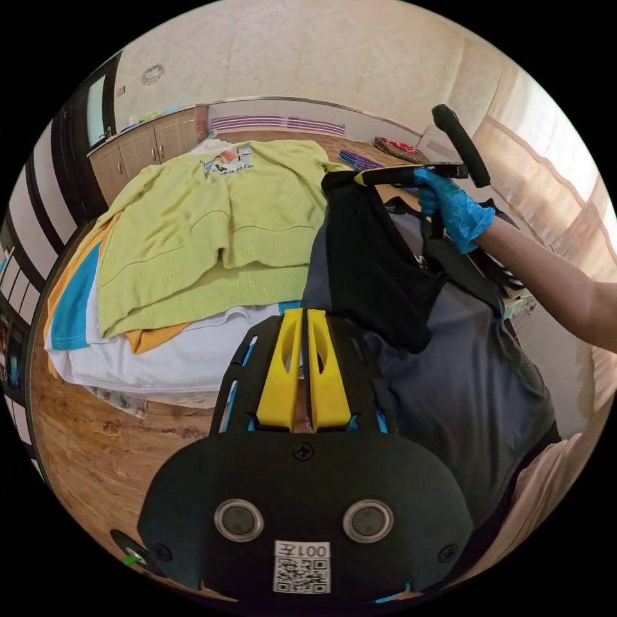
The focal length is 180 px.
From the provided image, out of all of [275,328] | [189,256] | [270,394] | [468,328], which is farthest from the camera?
[468,328]

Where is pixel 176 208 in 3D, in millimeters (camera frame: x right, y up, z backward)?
(-243, 186, -240)

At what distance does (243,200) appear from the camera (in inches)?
9.78

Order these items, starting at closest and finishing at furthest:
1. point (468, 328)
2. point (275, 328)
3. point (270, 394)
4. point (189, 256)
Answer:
point (270, 394) → point (275, 328) → point (189, 256) → point (468, 328)

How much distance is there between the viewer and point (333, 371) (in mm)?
80

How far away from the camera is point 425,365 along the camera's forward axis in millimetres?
186

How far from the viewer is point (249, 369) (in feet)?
0.257

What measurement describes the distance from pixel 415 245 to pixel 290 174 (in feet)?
0.931

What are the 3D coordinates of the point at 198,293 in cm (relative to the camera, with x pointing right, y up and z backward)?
(-13.3, 2.2, -19.1)

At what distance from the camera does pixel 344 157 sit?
0.649 metres

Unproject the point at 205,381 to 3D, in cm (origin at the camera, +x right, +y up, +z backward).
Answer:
(-11.4, -7.5, -16.8)

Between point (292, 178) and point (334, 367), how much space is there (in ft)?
1.149

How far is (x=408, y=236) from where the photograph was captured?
0.319m

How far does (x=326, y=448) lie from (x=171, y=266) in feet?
0.815

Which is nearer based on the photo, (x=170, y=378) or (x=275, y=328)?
(x=275, y=328)

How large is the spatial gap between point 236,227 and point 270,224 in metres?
0.050

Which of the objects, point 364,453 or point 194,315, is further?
point 194,315

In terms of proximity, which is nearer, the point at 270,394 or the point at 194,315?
the point at 270,394

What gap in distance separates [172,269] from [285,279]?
5.77 inches

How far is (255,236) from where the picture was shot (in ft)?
0.726

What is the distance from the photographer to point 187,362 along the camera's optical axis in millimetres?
167

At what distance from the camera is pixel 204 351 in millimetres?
175
